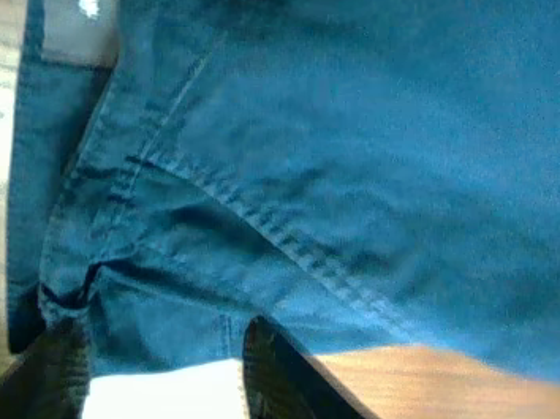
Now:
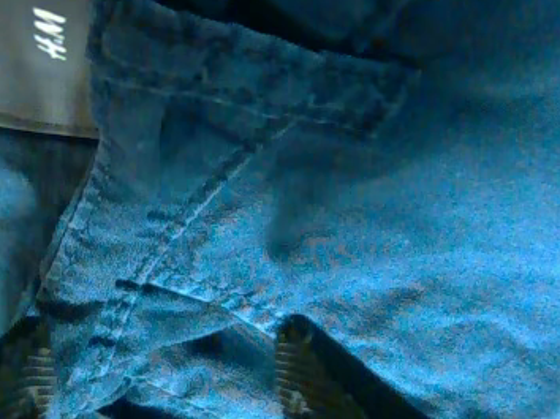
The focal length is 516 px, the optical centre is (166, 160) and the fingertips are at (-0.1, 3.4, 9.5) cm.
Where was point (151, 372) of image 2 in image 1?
[148, 237]
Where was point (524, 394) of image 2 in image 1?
[395, 242]
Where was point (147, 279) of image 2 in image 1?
[146, 156]
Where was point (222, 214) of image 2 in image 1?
[191, 105]
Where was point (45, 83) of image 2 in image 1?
[83, 30]
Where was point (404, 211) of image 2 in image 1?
[301, 103]
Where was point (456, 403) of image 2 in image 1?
[350, 248]
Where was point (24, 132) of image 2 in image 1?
[67, 63]
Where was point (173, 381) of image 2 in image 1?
[163, 242]
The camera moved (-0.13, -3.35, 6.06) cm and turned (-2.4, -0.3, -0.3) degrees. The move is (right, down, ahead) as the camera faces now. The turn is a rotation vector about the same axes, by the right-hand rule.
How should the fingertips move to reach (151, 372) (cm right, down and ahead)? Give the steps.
In image 1: (148, 237)
Lens distortion: small
Without the rotation = (148, 237) rotated by (2.4, 0.3, 0.3) degrees = (150, 215)
Disparity in y = 215 - 372 = -157 px
Pixels from centre = 215 - 160 = 55 px
Depth = (focal length * move down - pixels from centre * move ahead) / disparity = (516 * (-3.35) - 55 * 6.06) / (-157) = (-1728.6 - 333.3) / (-157) = -2061.9 / (-157) = 13.1 cm
Right of the camera = (x - centre x) * depth / focal length = (151 - 166) * 13.1 / 516 = -0.4 cm
Down from the camera = (y - centre y) * depth / focal length = (372 - 160) * 13.1 / 516 = 5.4 cm
Offset = (right, down, depth) - fingertips = (-0.4, 5.4, 13.1) - (-0.1, 3.4, 9.5) = (-0.3, 2.0, 3.6) cm
Between the fingers? no
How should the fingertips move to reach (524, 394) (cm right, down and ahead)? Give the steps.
In image 1: (395, 242)
Lens distortion: small
Without the rotation = (395, 242) rotated by (2.4, 0.3, 0.3) degrees = (397, 221)
Disparity in y = 221 - 394 = -173 px
Pixels from centre = 221 - 160 = 61 px
Depth = (focal length * move down - pixels from centre * move ahead) / disparity = (516 * (-3.35) - 61 * 6.06) / (-173) = (-1728.6 - 369.66) / (-173) = -2098.26 / (-173) = 12.1 cm
Right of the camera ~ 8.5 cm
Down from the camera ~ 5.6 cm
Offset = (right, down, depth) - fingertips = (8.5, 5.6, 12.1) - (-0.1, 3.4, 9.5) = (8.6, 2.2, 2.6) cm
Between the fingers? no
